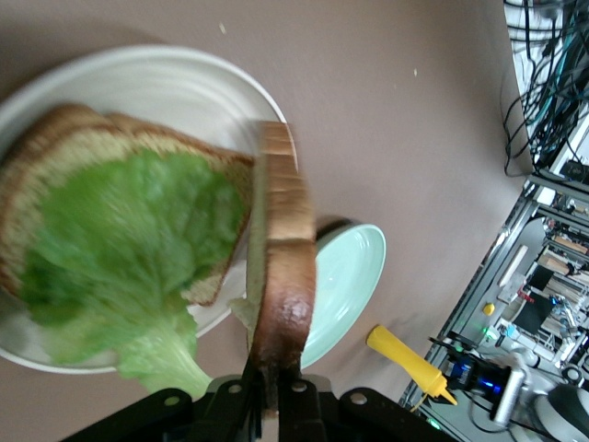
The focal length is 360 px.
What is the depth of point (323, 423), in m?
0.10
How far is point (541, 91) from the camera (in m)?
0.72
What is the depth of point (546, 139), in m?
0.98
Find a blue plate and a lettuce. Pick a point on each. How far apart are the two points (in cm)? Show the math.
Blue plate: at (352, 250), depth ~ 44.1 cm
Lettuce: at (140, 226), depth ~ 18.6 cm
Difference across the image ~ 15.4 cm
Depth difference = 44.1 - 18.6 = 25.5 cm
Total distance = sqrt(difference across the image**2 + depth difference**2) = sqrt(15.4**2 + 25.5**2) = 29.8 cm
